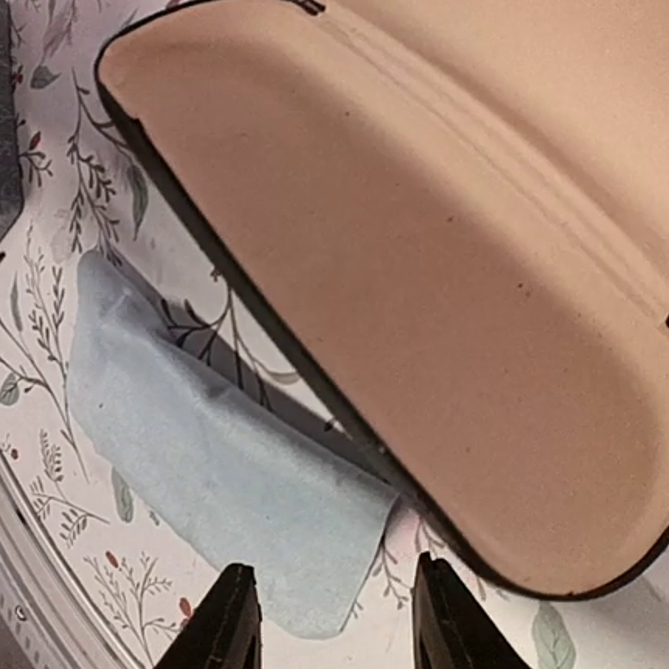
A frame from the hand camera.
Question: My hand camera: how far up or down to the case located at (x=472, y=169) from my aim in metres? Return JSON. Count down as positive.
Answer: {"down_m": -0.069}

Question: What's the horizontal offset of the pale blue cleaning cloth located at (x=249, y=491) from the tool tip in this view in metres? Return JSON. Positive means right.
Answer: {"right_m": -0.025}

Question: How far should I advance the hand so its fingertips are level with the pale blue cleaning cloth located at (x=249, y=491) in metres? Return JSON.
Answer: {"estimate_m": 0.051}

Question: How far ahead of your fingertips is the case located at (x=472, y=169), counting only the way the gripper faces in metres? Return JSON.
Answer: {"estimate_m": 0.051}

Question: Horizontal alignment with the case located at (x=472, y=169) requires moving which way, left or right? Return JSON.
Answer: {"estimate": "right"}

